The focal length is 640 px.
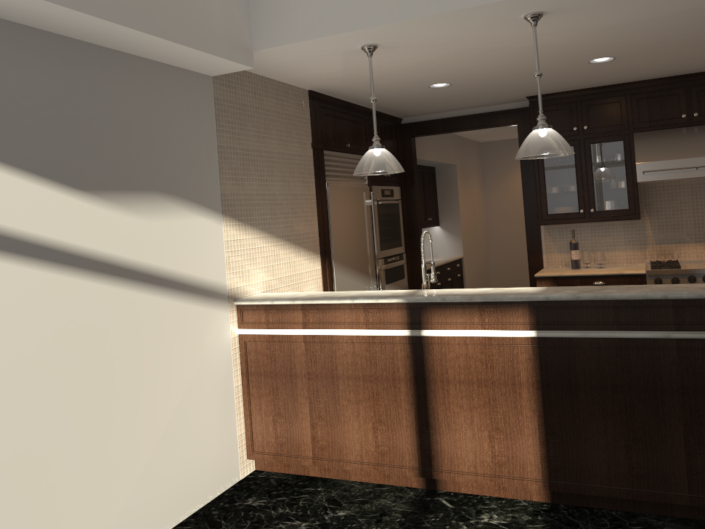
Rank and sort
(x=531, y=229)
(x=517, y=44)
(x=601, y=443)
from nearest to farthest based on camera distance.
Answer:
(x=601, y=443), (x=517, y=44), (x=531, y=229)

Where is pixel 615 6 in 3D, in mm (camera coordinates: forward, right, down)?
(3353, 1427, -1396)

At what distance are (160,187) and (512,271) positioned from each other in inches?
298

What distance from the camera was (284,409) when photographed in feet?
13.1

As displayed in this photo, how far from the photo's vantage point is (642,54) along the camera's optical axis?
181 inches

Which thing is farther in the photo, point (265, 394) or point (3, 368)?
point (265, 394)

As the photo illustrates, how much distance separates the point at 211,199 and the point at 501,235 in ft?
23.1

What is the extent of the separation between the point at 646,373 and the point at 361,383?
1507mm

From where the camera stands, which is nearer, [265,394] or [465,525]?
[465,525]

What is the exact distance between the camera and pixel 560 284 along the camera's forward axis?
585 cm

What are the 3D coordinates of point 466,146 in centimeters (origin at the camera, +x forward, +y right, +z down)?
(930, 168, -173)

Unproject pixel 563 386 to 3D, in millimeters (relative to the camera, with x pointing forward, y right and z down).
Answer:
(3293, 1064, 612)

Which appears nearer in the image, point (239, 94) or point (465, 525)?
point (465, 525)

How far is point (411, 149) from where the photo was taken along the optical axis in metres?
6.94

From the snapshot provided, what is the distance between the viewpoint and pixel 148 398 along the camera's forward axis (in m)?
3.36

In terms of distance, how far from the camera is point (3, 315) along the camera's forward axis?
2620mm

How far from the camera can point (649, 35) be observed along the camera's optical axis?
405 centimetres

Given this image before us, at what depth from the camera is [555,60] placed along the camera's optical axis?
15.0ft

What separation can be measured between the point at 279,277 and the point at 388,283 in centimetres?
201

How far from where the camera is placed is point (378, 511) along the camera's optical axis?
11.5 ft

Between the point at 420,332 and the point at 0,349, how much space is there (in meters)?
2.01

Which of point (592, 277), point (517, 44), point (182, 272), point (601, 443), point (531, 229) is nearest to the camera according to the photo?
point (601, 443)

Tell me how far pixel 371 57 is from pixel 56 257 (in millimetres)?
2116
